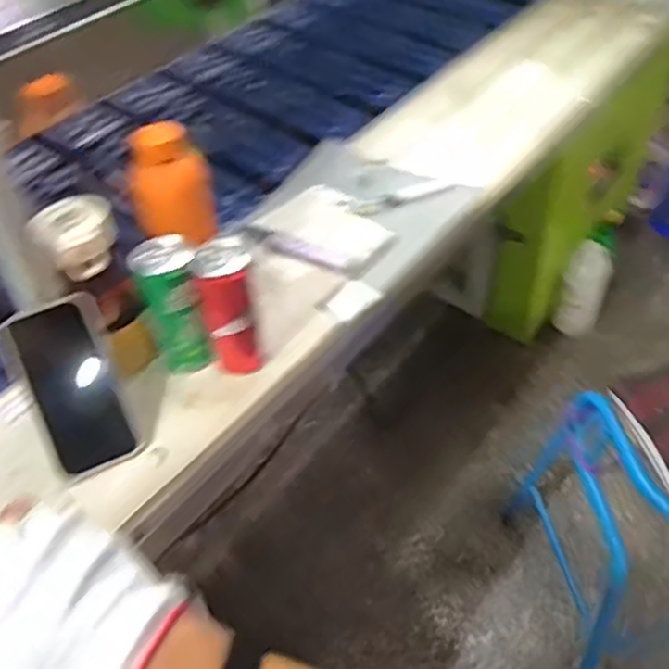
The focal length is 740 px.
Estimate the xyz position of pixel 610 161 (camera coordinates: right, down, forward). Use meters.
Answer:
(0.635, -0.398, 1.647)

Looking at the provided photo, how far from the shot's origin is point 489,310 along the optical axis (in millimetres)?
1690

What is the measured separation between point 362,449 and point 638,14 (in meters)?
1.04

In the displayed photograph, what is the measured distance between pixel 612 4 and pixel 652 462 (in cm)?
95.6

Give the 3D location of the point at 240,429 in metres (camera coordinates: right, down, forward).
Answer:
(-0.097, 0.097, 0.773)

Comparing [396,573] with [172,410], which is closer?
[172,410]

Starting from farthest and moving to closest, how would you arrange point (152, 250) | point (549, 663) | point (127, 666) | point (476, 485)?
point (476, 485) > point (549, 663) > point (152, 250) > point (127, 666)

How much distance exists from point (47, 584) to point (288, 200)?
2.152 feet

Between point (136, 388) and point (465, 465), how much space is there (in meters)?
0.86

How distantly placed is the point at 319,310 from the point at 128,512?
0.30m

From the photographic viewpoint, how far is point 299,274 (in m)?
0.90

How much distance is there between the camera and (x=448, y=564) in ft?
4.61

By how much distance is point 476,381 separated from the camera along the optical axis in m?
1.75

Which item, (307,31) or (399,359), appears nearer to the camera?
(307,31)

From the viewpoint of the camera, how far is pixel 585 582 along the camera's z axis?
4.403 ft

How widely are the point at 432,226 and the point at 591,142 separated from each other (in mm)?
778

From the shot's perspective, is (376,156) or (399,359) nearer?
(376,156)

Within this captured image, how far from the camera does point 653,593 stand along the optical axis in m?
1.32

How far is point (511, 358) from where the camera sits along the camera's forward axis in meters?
1.78

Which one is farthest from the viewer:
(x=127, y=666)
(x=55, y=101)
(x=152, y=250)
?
(x=55, y=101)

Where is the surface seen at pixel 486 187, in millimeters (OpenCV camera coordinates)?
(215, -207, 1017)

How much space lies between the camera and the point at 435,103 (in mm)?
1184

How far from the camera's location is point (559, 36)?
1.30 metres
